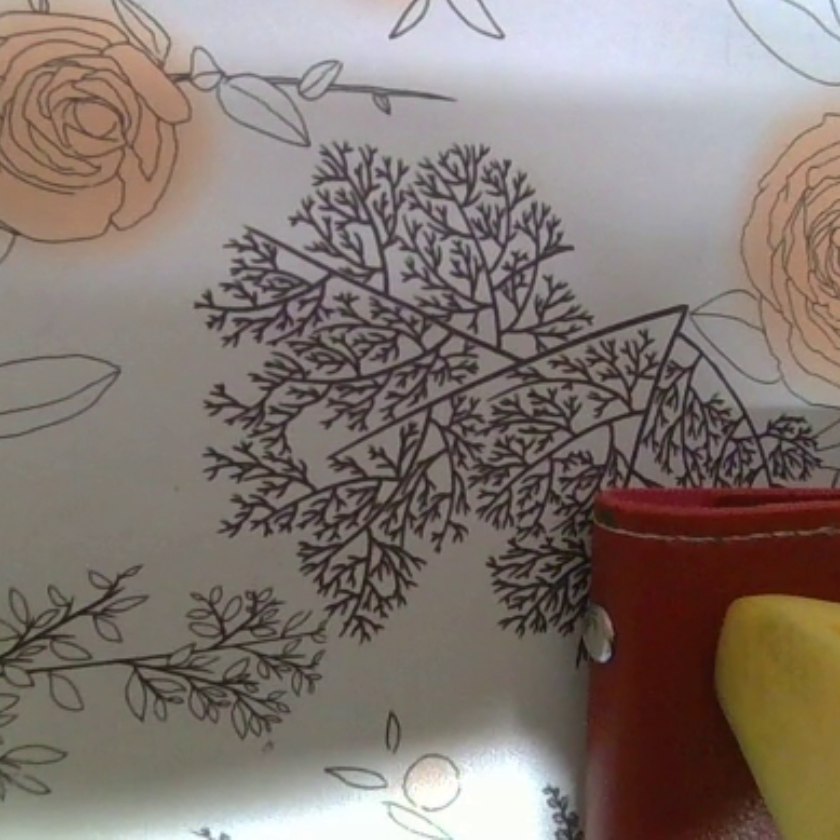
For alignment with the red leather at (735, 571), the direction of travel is right.
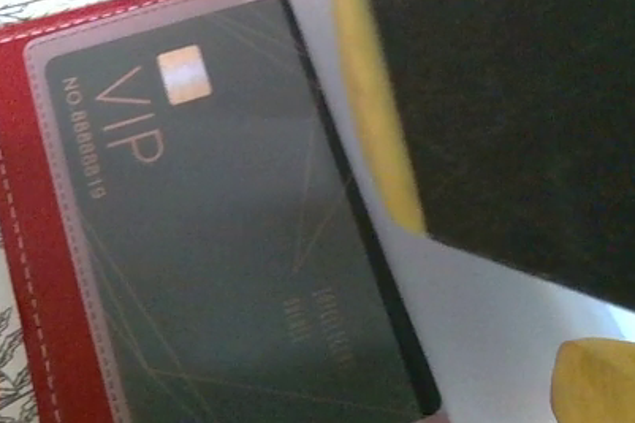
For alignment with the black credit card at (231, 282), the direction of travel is left.
